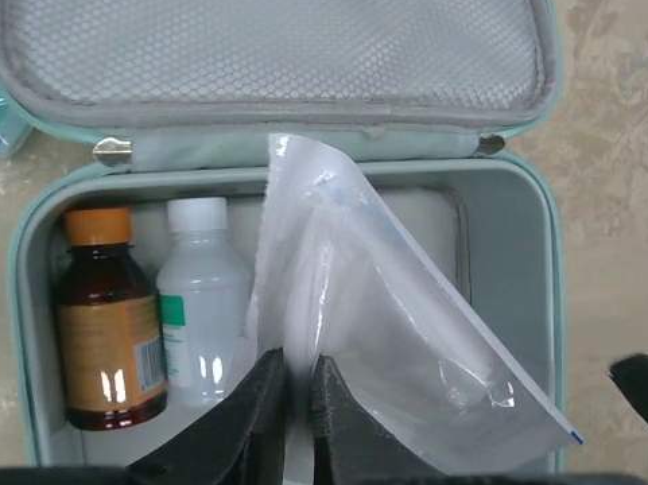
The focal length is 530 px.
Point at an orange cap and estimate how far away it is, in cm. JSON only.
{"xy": [90, 225], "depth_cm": 22.9}
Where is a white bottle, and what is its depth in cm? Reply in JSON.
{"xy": [204, 279], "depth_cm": 24.4}
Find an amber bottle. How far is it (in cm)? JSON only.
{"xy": [108, 319], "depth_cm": 22.8}
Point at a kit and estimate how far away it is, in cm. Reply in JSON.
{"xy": [410, 59], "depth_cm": 23.1}
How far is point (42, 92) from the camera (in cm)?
18.8
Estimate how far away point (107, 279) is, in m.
0.232
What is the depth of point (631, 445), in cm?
42.1
